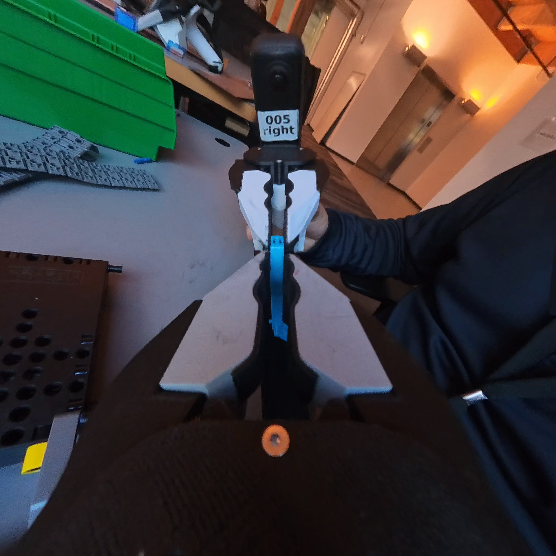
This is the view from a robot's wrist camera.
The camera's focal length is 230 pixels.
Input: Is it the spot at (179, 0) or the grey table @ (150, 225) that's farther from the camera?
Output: spot at (179, 0)
